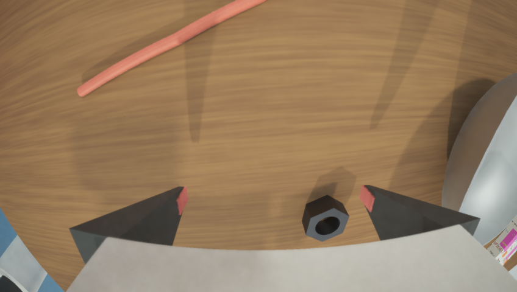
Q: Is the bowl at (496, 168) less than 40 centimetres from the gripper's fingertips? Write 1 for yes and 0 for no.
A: 1
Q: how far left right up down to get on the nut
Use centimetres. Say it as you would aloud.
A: right: four centimetres, down: four centimetres
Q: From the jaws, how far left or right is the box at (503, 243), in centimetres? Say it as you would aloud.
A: right: thirty-eight centimetres
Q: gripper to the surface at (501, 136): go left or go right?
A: right
